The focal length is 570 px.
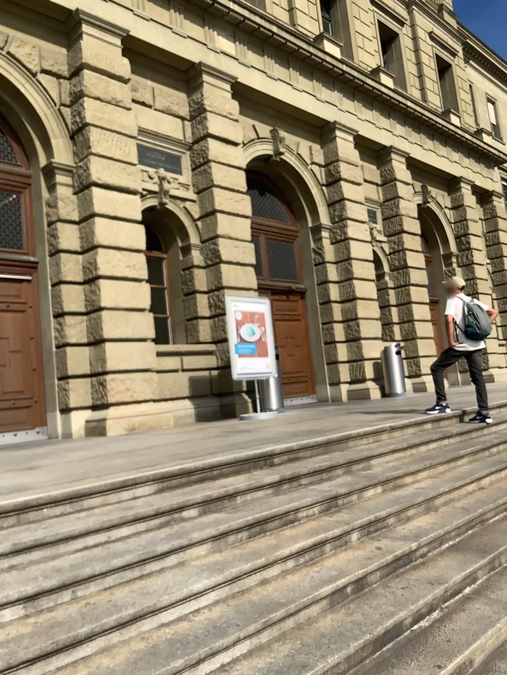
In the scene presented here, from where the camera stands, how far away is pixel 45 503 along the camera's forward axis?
330cm

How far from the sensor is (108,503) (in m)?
3.42

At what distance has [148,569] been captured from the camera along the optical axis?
2.87m

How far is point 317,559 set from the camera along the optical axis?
11.0 feet

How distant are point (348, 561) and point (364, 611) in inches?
17.4

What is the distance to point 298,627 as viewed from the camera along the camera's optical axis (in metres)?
2.76

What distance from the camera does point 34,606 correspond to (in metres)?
2.47

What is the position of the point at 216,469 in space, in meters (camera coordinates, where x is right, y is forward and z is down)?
(-0.27, 4.22, 1.03)

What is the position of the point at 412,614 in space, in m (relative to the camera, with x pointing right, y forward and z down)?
(0.83, 2.96, 1.48)

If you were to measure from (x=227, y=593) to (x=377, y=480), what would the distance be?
6.66ft

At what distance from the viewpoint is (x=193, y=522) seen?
3291 millimetres

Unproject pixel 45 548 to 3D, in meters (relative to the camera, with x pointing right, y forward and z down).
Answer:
(-1.04, 2.85, 1.10)

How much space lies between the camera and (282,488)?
4133 mm

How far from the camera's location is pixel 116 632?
245 cm
